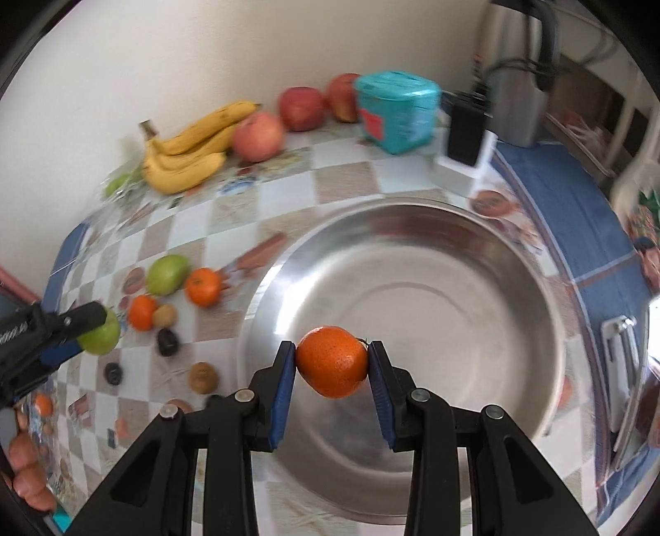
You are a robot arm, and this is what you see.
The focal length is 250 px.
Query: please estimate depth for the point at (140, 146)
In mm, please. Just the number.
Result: 357
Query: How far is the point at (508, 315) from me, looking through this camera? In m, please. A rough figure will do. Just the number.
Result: 0.16
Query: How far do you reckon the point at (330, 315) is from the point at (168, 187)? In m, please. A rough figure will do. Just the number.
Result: 0.32
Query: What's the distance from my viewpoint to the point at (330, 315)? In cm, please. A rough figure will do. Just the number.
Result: 20
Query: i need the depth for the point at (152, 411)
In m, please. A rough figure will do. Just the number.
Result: 0.19
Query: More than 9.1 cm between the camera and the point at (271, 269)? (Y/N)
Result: Y
